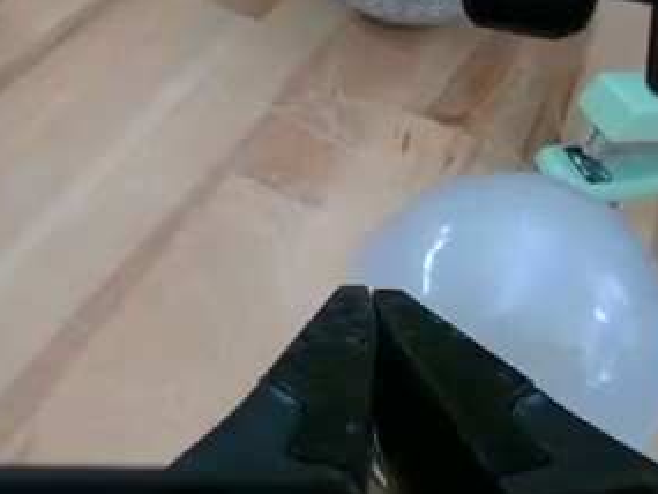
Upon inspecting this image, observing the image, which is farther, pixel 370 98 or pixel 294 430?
pixel 370 98

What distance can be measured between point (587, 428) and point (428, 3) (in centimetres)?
32.7

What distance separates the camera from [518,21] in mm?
211

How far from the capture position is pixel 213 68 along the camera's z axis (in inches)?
13.82

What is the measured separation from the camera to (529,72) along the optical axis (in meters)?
0.38

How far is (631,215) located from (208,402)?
0.20 metres

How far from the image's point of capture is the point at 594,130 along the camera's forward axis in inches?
12.23

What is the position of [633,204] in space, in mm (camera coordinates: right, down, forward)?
(131, -19, 330)

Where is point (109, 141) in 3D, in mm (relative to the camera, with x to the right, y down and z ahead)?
(-94, -45, 311)

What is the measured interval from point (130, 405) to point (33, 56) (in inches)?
7.45

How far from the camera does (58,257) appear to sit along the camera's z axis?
0.27 meters

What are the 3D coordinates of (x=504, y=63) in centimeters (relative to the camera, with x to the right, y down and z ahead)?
(8.9, -9.5, 38.4)

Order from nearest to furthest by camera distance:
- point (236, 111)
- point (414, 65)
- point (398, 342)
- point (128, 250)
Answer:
point (398, 342), point (128, 250), point (236, 111), point (414, 65)

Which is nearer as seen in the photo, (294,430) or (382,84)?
(294,430)

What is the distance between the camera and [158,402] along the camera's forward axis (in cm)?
24.1

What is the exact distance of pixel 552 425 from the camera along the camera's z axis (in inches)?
2.67

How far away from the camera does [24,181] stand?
11.45 inches

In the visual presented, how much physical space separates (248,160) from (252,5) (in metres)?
0.12

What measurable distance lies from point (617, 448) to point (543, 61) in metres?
0.36

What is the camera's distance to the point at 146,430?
0.23m

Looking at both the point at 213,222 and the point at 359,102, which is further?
the point at 359,102

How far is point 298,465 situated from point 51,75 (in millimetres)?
317

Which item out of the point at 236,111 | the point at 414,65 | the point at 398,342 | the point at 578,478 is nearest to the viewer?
the point at 578,478
